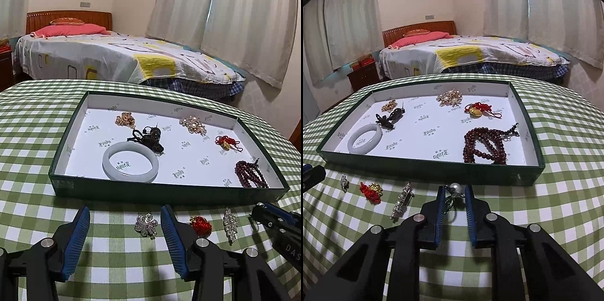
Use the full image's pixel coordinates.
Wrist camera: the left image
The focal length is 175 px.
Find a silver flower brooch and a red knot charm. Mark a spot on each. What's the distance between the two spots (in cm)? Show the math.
Silver flower brooch: at (146, 225), depth ≈ 15.6 cm
Red knot charm: at (201, 225), depth ≈ 15.3 cm
Gap in the image plane ≈ 5.5 cm
Depth gap = 15.6 − 15.3 = 0.3 cm
Distance = √(gap in the image plane² + depth gap²) = √(5.5² + 0.3²) = 5.5 cm
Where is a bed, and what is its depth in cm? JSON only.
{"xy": [111, 54], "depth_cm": 54.2}
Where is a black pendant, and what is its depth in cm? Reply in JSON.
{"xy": [150, 138], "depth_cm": 24.2}
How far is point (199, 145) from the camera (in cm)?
27.6
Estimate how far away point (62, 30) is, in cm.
142.3
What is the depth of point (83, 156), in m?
0.220
